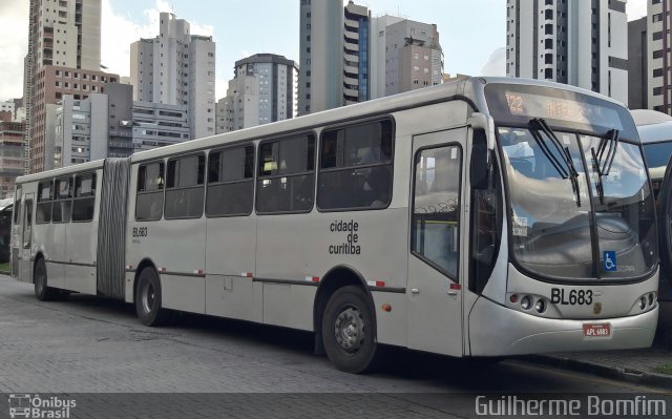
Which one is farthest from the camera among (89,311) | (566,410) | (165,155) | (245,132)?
(89,311)

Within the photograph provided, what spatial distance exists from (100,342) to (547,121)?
7.56 metres

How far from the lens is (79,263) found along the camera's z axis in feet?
56.1

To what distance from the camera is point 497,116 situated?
7613 millimetres

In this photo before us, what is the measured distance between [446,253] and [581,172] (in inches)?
61.9

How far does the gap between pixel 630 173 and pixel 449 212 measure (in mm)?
2121

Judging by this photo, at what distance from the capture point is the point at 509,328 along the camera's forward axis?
7176mm

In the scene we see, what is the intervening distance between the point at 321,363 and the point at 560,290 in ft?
12.0

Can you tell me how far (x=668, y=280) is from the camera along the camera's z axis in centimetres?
1050

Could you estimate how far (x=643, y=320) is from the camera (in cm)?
788

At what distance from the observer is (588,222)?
7645mm

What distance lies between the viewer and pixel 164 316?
13883 mm

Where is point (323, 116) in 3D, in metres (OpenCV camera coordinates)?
(-0.15, -1.20, 9.88)

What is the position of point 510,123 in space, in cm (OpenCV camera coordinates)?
(173, -85, 764)

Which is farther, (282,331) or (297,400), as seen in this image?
(282,331)

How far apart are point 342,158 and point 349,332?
6.93ft

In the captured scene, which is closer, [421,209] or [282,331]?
[421,209]

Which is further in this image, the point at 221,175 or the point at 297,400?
the point at 221,175

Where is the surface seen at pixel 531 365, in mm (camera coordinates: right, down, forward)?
(2531, 2022, 9969)

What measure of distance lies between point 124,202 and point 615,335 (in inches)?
414

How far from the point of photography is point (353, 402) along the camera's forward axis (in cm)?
752

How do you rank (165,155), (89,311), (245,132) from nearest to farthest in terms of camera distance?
1. (245,132)
2. (165,155)
3. (89,311)

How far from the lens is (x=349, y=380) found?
28.5 ft
